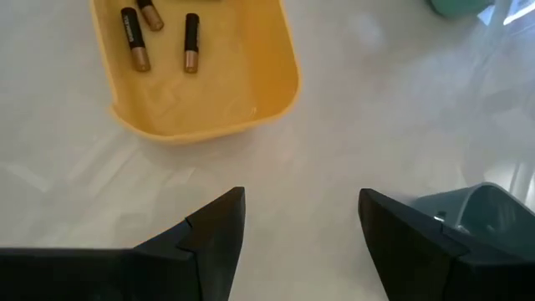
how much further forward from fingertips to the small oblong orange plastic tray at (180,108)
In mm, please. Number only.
92
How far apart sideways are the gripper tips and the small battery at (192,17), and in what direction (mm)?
67 left
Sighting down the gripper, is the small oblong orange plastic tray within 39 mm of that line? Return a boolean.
False
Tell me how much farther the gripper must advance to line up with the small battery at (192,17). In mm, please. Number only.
120
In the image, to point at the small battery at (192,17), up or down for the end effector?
up
